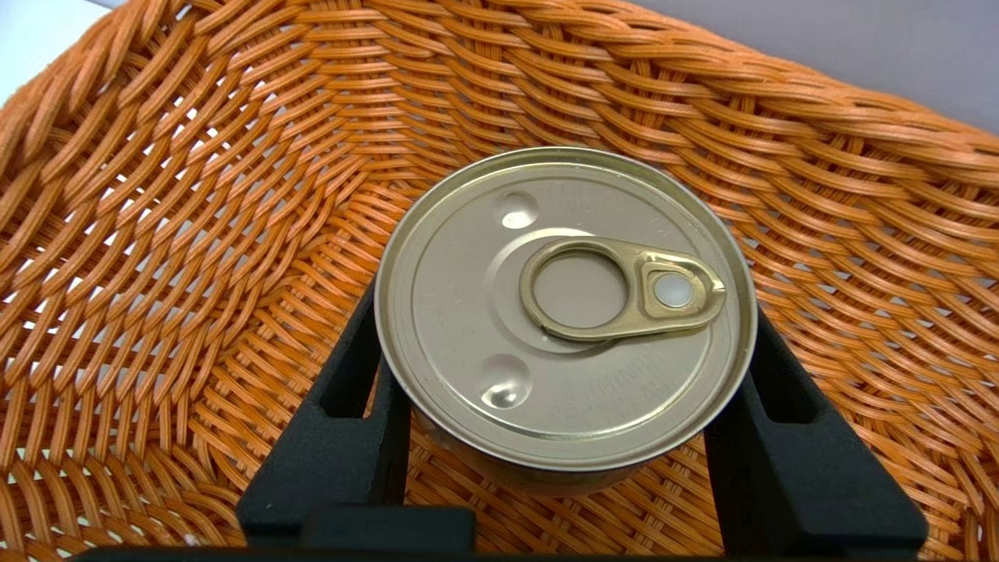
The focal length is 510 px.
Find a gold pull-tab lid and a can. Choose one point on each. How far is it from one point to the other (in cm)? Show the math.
Gold pull-tab lid: at (674, 299), depth ~ 8.8 cm
Can: at (567, 297), depth ~ 9.0 cm
Offset across the image ~ 1.8 cm
Depth offset = 9.0 - 8.8 = 0.2 cm
Straight-line distance = sqrt(offset across the image**2 + depth offset**2) = sqrt(1.8**2 + 0.2**2) = 1.8 cm
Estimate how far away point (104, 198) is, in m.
0.136
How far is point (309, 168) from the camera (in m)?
0.185
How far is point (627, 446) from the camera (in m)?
0.078
